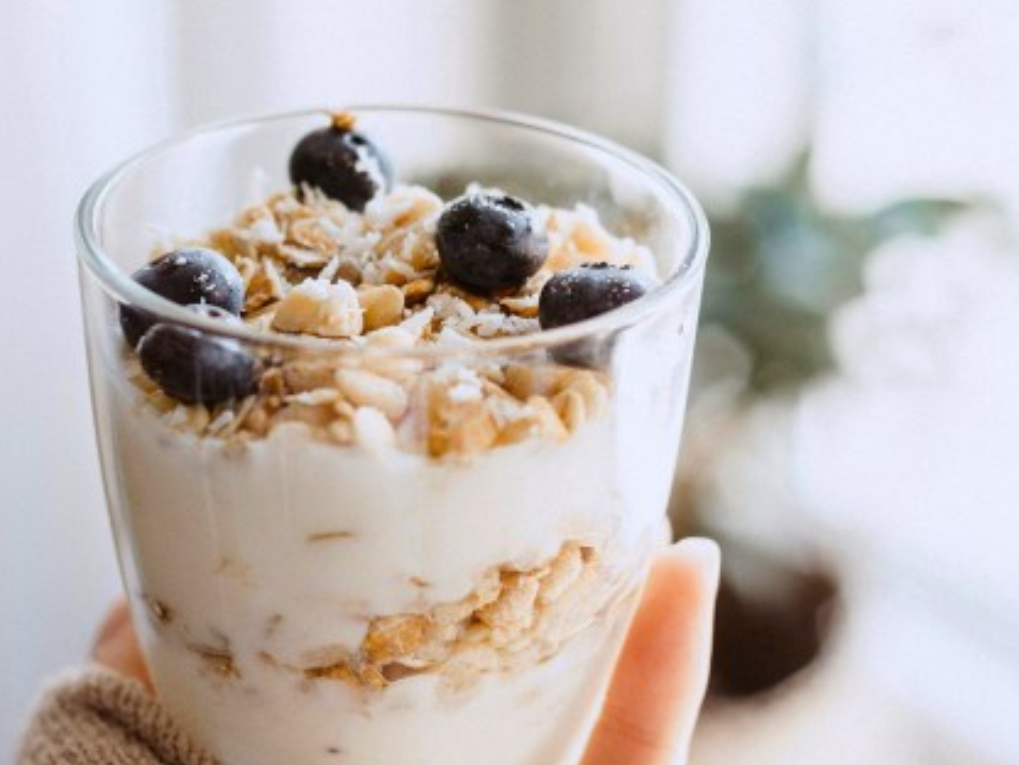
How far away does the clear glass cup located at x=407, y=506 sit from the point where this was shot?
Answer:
31.3 cm.
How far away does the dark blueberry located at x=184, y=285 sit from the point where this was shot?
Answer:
32.9 cm.
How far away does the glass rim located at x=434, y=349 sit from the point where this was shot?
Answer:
30.7 cm.
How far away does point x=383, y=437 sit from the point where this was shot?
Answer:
31.0 cm.
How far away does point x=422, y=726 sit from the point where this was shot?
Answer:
33.1 cm.
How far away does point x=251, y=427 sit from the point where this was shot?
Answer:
31.4 cm.
